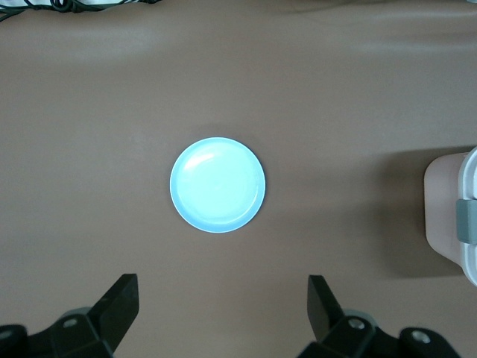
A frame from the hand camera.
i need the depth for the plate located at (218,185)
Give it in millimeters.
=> Looks like 571 mm.
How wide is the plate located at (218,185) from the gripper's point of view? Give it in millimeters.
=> Close to 187 mm.
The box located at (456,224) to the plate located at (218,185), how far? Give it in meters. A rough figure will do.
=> Straight line: 0.40 m.
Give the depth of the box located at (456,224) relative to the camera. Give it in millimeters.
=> Approximately 433 mm.
